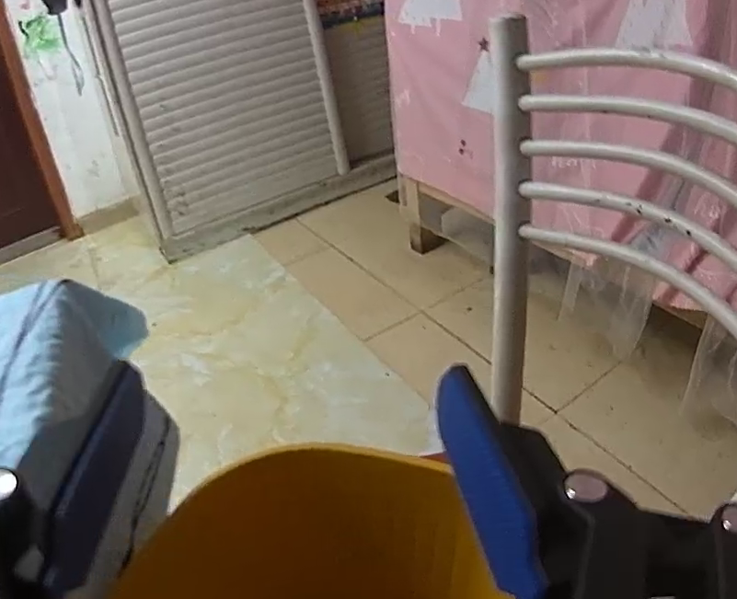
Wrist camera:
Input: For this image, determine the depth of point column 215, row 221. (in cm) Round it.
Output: It's roughly 199 cm from the lens.
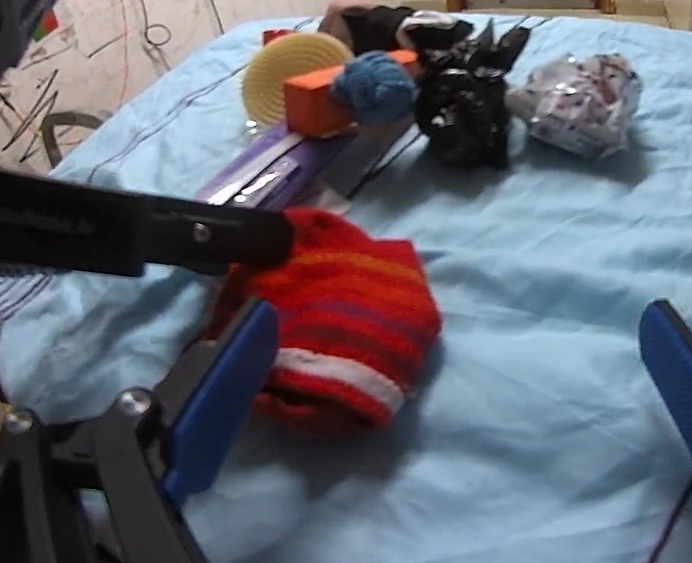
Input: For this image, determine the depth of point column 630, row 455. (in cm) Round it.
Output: It's roughly 10 cm from the lens.
